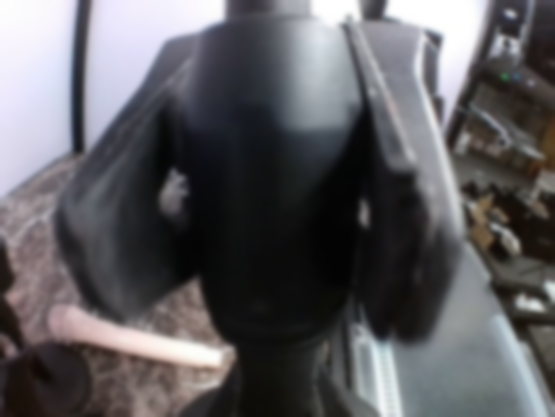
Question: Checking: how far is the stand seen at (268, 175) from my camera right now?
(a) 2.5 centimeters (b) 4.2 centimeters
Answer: b

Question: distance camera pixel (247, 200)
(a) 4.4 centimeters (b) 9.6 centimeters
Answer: a

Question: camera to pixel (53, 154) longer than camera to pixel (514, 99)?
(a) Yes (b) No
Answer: b

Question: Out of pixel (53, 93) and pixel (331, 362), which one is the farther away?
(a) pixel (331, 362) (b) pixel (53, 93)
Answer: b

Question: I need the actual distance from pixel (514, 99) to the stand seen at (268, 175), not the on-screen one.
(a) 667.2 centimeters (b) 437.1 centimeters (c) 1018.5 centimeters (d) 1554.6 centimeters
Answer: b

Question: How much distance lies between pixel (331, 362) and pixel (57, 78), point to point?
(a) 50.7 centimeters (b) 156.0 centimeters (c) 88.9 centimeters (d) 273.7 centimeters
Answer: c

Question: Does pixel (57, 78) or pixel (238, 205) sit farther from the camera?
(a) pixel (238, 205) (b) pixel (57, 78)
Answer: b

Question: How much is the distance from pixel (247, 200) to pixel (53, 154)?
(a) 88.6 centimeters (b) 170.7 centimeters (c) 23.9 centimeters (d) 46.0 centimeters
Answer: a

